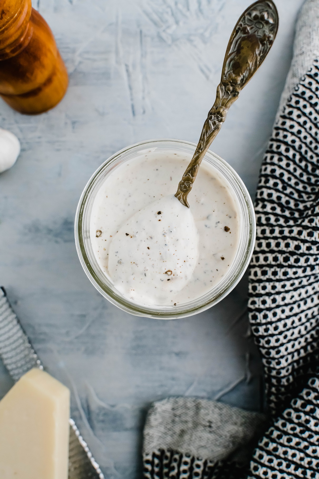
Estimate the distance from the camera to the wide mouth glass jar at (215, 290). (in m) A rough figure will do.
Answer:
0.27 meters.
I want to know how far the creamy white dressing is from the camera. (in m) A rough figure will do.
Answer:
Depth: 0.25 meters.
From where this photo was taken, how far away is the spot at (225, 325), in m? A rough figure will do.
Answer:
I'd estimate 0.31 meters.
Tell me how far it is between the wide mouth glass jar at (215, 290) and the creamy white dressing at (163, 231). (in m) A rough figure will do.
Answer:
0.04 meters
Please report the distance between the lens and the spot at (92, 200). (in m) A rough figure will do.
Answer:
It's 0.27 meters away.
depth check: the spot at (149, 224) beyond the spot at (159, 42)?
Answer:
No
